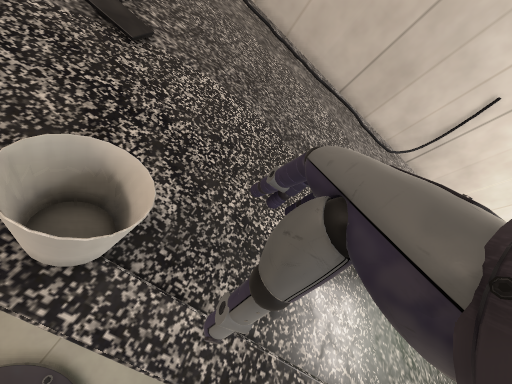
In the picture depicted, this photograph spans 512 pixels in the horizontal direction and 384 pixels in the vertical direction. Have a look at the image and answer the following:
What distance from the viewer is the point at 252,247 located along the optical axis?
344 mm

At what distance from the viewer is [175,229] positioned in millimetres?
287

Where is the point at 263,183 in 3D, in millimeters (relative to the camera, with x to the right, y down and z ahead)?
(7, -8, 192)

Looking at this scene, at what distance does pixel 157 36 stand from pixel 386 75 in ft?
3.026

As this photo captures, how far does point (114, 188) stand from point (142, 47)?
32.9 centimetres

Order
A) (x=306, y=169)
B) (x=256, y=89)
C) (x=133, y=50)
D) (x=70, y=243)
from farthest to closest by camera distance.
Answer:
(x=256, y=89)
(x=133, y=50)
(x=70, y=243)
(x=306, y=169)

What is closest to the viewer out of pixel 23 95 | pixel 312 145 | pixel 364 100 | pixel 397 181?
pixel 397 181

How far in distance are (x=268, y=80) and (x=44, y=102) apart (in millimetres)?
529

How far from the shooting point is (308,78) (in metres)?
0.827

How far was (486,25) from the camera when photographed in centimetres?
71.2

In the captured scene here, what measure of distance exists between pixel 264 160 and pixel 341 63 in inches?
30.68

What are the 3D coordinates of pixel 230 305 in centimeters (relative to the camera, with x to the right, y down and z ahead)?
(-1.5, 6.5, 11.8)

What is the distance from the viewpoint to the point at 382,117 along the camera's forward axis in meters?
1.018

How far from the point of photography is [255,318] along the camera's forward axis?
112mm

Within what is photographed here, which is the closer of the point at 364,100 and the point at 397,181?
the point at 397,181

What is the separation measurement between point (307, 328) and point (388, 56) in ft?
3.439

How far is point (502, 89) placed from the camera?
2.648 ft

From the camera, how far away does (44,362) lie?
729mm

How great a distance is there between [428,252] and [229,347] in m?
0.279

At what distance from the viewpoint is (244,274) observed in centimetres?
31.5

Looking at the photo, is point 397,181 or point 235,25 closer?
point 397,181

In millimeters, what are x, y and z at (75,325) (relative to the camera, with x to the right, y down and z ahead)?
(-167, 123, 190)

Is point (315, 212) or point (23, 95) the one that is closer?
point (315, 212)
